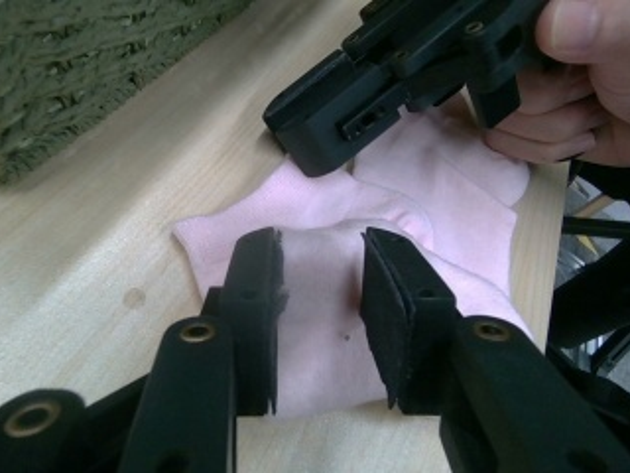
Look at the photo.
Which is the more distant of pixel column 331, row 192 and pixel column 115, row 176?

pixel column 331, row 192

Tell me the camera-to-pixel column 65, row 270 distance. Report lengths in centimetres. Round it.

11

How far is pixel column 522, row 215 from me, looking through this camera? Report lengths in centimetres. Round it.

23

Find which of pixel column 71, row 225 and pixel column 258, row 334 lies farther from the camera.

pixel column 71, row 225

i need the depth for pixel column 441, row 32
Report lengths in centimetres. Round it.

13

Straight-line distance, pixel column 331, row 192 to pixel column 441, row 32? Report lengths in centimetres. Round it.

7

